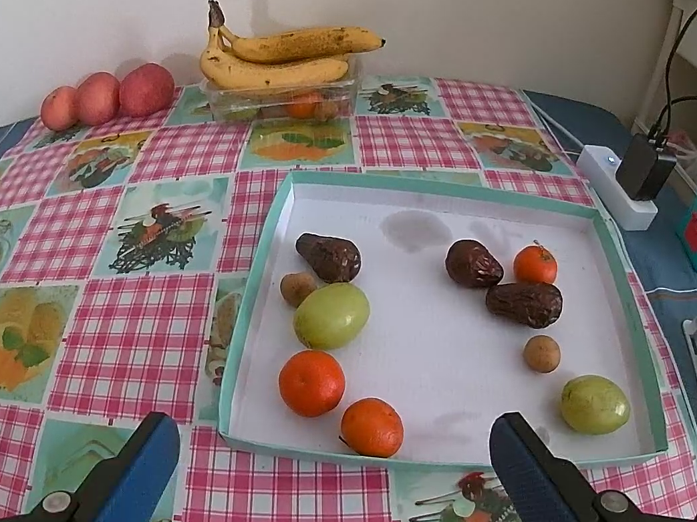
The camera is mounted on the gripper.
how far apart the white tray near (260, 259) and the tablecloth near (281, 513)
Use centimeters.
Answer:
17.2
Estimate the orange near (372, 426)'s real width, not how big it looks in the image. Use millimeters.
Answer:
35
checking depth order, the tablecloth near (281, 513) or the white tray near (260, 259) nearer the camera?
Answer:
tablecloth
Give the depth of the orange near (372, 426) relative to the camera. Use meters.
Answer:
0.211
